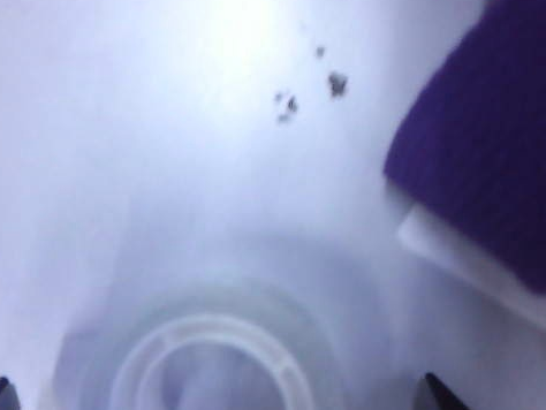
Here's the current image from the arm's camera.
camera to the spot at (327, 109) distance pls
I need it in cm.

Maybe 10.7 centimetres.

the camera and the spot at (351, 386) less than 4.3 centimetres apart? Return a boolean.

False

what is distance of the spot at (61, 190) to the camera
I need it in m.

It's about 0.112 metres away.

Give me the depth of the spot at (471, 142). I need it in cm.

Estimated at 7.1 centimetres.

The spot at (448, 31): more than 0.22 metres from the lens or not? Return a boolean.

False

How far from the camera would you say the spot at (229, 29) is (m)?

The camera is 0.108 metres from the spot at (229, 29).

